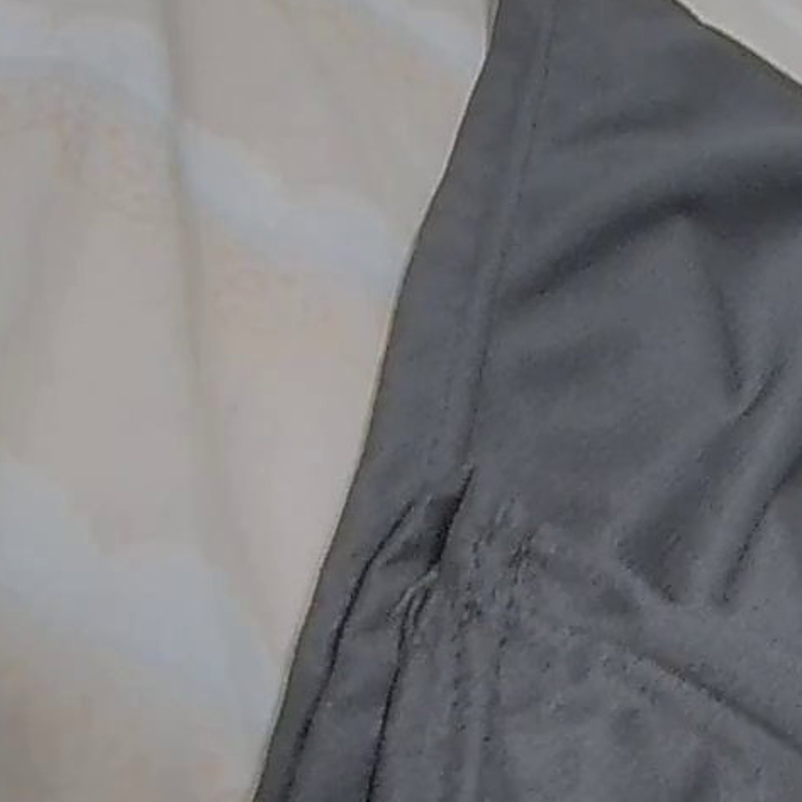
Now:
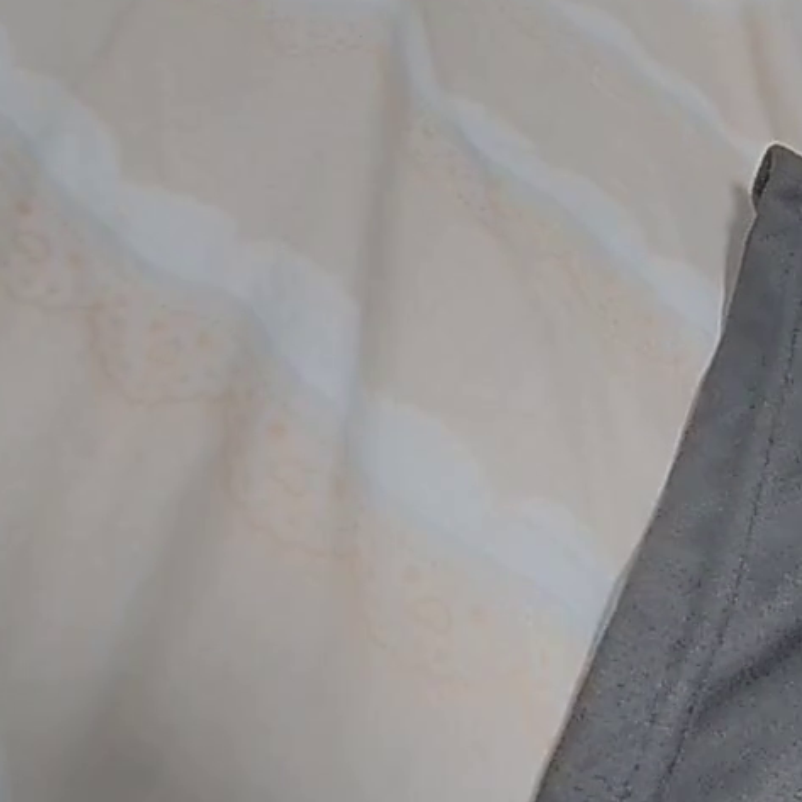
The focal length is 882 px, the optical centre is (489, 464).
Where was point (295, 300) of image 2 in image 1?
[101, 58]
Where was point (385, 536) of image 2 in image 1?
[204, 219]
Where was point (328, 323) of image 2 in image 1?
[131, 71]
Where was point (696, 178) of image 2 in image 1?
out of view
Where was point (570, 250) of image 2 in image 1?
[339, 4]
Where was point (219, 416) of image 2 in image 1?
[49, 146]
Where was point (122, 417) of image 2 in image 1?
out of view
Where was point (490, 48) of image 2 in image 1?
out of view
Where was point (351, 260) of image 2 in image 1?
[145, 24]
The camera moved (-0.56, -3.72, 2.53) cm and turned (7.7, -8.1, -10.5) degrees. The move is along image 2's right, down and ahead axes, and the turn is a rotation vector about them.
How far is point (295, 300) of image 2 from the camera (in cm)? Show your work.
Same point in image 1: (101, 58)
Lens distortion: too large to triangulate
Depth by eye ≈ 13.5 cm
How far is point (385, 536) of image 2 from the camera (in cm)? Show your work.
Same point in image 1: (204, 219)
Lens distortion: too large to triangulate
Depth by eye ≈ 12.3 cm
